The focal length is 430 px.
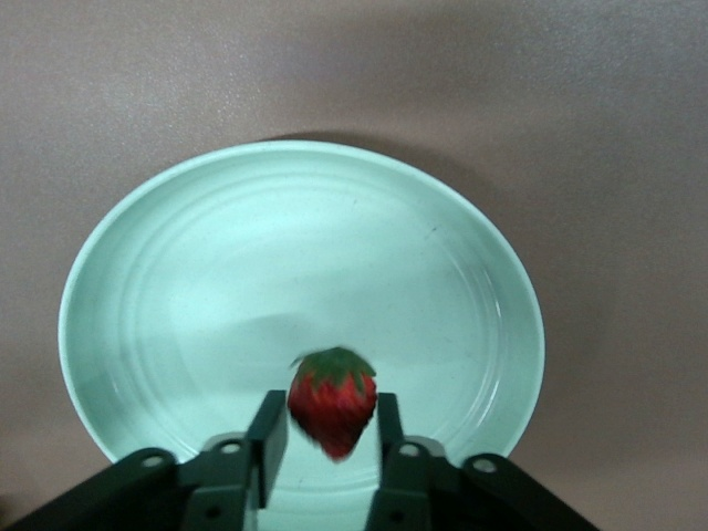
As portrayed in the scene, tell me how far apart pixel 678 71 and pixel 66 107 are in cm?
22.8

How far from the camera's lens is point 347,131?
16.4 cm

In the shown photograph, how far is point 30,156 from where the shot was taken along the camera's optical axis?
16.7cm

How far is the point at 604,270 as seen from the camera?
0.188m

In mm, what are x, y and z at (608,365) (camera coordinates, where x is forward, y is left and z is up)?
(208, -123, -47)

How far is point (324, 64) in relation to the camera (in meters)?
0.155

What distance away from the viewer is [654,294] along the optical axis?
193mm

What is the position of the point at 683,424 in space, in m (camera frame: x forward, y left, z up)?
(0.223, -0.170, -0.081)

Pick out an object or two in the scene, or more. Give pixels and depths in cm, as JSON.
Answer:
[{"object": "red strawberry", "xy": [333, 402], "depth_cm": 14.0}, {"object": "mint-green plate", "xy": [222, 278], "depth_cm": 18.5}]

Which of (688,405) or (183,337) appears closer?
(183,337)

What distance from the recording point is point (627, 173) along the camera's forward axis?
171 mm

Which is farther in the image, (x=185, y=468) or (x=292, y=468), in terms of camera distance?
(x=292, y=468)

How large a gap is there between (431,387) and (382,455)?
0.088 metres

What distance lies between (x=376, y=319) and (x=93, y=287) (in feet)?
0.385

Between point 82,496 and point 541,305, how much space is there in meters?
0.179

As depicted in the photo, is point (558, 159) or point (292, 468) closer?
point (558, 159)

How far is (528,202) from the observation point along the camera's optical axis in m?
0.176

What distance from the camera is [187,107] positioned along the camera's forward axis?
160 millimetres
